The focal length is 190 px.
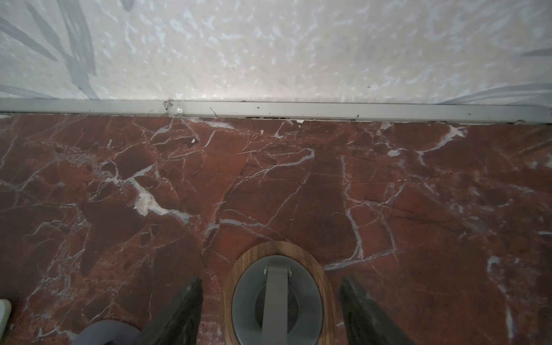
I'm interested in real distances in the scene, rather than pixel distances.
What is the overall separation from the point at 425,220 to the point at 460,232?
0.030 meters

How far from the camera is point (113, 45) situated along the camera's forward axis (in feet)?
0.682

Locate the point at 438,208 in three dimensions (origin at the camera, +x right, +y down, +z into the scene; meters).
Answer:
(0.161, 0.030, 0.183)

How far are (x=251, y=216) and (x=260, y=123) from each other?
100 mm

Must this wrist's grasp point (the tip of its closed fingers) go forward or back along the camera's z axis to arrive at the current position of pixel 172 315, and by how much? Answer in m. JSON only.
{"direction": "back", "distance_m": 0.027}

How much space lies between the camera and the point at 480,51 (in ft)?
0.597

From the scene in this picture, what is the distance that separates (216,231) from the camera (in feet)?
0.626

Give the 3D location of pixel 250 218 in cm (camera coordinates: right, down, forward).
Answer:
(-1.8, 4.1, 19.3)

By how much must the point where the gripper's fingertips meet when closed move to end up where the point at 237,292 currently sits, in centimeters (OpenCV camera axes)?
(-2.4, 4.0, 6.5)

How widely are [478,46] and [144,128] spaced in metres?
0.353

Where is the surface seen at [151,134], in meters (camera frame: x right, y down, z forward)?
(-0.140, -0.044, 0.233)

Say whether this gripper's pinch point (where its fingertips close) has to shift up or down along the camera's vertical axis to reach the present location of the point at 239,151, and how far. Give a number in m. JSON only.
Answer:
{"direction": "up", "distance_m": 0.074}

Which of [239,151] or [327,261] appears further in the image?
[239,151]

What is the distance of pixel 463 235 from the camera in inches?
6.85

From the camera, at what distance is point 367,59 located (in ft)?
0.651

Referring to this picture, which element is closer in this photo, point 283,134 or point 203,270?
point 203,270

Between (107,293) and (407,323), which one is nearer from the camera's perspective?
(407,323)

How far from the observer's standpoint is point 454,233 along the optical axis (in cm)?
17.5

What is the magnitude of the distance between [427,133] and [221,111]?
238 millimetres

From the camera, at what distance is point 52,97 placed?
28.9cm

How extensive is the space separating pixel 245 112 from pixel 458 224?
24.5 cm

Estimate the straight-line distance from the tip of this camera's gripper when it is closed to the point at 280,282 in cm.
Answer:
5.7

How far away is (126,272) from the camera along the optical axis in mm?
184

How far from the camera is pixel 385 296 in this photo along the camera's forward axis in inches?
6.43

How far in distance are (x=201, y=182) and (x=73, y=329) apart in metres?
0.162
